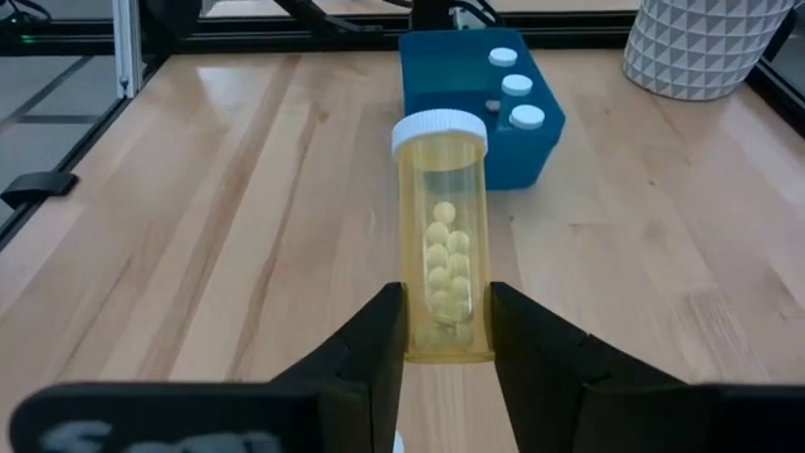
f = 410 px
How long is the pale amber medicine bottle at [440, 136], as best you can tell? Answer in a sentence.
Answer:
From one end to the other, the pale amber medicine bottle at [440, 136] is roughly 6.2 centimetres.
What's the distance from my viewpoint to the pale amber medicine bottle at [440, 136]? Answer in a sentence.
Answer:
From the viewpoint of this photo, the pale amber medicine bottle at [440, 136] is 10.5 centimetres away.
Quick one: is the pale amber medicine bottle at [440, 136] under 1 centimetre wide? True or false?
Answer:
False
